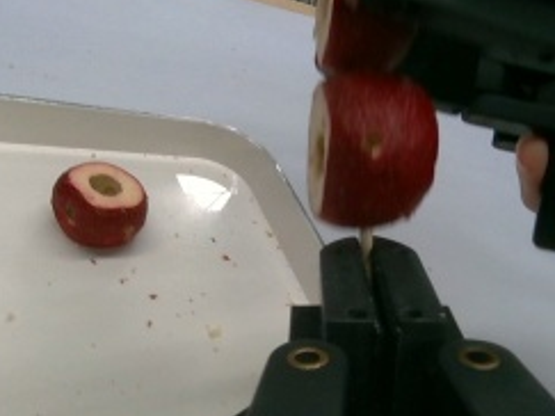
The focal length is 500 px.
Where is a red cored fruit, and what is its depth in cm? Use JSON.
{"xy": [99, 200], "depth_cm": 16.7}
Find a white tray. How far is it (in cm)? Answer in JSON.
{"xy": [26, 344], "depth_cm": 14.4}
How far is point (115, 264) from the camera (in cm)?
17.6
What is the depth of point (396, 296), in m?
0.082
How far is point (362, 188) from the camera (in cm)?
8.7
